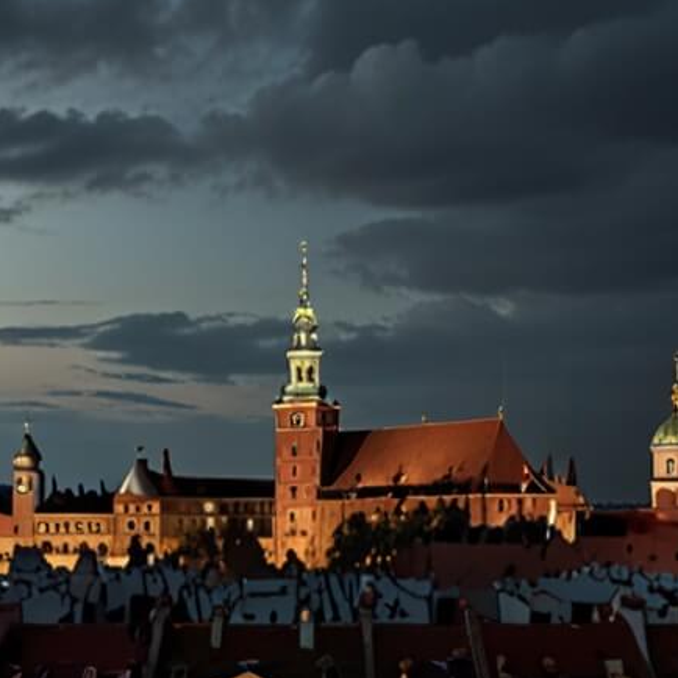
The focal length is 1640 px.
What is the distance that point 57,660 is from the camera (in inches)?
2691

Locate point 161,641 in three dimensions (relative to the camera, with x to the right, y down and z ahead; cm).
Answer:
(-756, 1289, 6925)

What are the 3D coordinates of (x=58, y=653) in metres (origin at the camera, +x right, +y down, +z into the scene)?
(-11.88, 13.34, 68.67)

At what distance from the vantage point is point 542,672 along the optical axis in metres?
66.5

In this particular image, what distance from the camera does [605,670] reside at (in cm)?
6624

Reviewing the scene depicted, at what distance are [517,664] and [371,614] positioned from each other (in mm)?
7581

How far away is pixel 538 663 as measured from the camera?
6712cm

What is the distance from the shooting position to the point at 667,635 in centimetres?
6851

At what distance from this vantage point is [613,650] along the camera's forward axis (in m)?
67.5

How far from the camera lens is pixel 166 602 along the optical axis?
71519 millimetres

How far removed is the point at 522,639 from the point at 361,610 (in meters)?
8.49

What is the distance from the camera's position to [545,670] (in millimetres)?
66430

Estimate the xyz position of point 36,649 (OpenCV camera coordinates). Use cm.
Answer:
(-1288, 1321, 6903)

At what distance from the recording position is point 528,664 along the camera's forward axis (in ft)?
220
